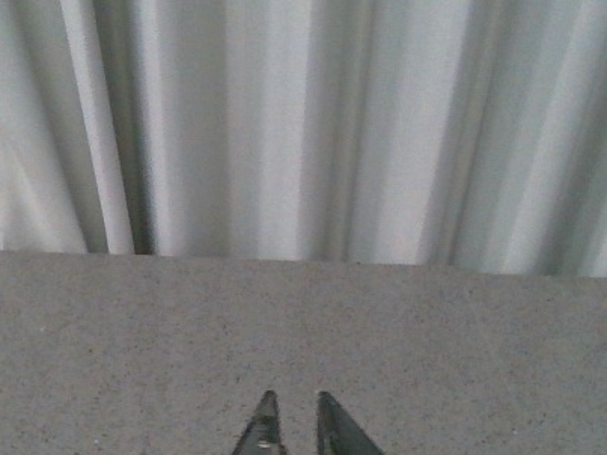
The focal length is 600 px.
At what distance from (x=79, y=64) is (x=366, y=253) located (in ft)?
1.203

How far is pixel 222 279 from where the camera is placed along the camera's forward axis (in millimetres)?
620

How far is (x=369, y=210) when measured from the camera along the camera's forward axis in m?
0.676

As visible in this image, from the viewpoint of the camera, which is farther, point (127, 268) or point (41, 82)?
point (127, 268)

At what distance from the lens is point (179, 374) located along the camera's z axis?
48.8 cm

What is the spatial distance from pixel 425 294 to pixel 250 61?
290 mm

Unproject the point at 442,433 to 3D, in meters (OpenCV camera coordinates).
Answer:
(0.103, 0.154, 0.453)

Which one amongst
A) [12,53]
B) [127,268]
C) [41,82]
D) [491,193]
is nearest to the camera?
[12,53]

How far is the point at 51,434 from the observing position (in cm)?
41.9

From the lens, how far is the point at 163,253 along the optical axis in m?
0.673

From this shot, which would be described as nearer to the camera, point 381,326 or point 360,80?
point 381,326

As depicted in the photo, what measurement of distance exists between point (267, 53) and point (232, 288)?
0.231 m

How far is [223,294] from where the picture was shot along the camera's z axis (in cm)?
59.7

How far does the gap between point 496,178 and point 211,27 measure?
0.330 m

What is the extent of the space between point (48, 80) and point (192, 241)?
0.742 feet

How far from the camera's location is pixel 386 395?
0.484 m

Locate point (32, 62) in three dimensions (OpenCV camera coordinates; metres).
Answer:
(-0.260, -0.159, 0.562)

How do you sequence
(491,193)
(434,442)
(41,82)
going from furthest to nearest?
1. (491,193)
2. (41,82)
3. (434,442)

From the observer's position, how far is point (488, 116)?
63.9cm

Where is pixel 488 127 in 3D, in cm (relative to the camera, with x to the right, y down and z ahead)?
(18.7, -10.1, 64.4)

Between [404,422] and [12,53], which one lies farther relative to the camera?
[12,53]

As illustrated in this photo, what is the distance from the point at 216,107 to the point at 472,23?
0.822 feet

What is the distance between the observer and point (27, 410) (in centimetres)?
43.9
